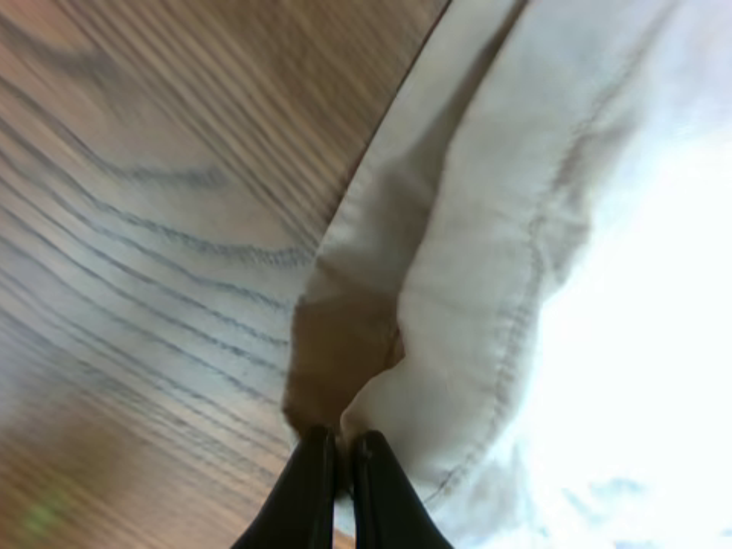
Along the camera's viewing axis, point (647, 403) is 16 centimetres out.
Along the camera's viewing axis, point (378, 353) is 15 centimetres out.
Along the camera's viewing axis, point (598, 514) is 18 centimetres out.
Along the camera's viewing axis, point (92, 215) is 13 centimetres out.
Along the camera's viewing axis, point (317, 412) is 16 centimetres out.
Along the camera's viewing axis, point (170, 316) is 15 centimetres out.
